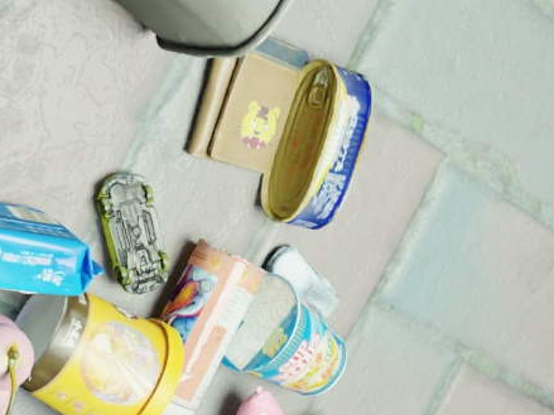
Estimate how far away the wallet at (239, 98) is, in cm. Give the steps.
Edge pixels: (270, 38), (226, 164)
Actual size ~ 11.7 cm
Size in pixels = sqrt((270 - 226)**2 + (164 - 38)**2) = 133 px
Focal length ~ 1160 px
Distance = focal length * actual size / size in pixels = 1160 * 11.7 / 133 = 102.0 cm
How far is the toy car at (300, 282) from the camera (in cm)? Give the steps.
Edge pixels: (271, 251), (336, 308)
Actual size ~ 8.3 cm
Size in pixels = sqrt((336 - 271)**2 + (308 - 251)**2) = 86 px
Distance = focal length * actual size / size in pixels = 1160 * 8.3 / 86 = 112.0 cm
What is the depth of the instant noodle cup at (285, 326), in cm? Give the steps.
Edge pixels: (242, 318), (345, 368)
Actual size ~ 10.7 cm
Size in pixels = sqrt((345 - 242)**2 + (368 - 318)**2) = 114 px
Distance = focal length * actual size / size in pixels = 1160 * 10.7 / 114 = 108.9 cm
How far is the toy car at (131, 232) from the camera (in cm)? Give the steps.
Edge pixels: (118, 171), (145, 294)
Actual size ~ 10.8 cm
Size in pixels = sqrt((145 - 118)**2 + (294 - 171)**2) = 126 px
Distance = focal length * actual size / size in pixels = 1160 * 10.8 / 126 = 99.4 cm
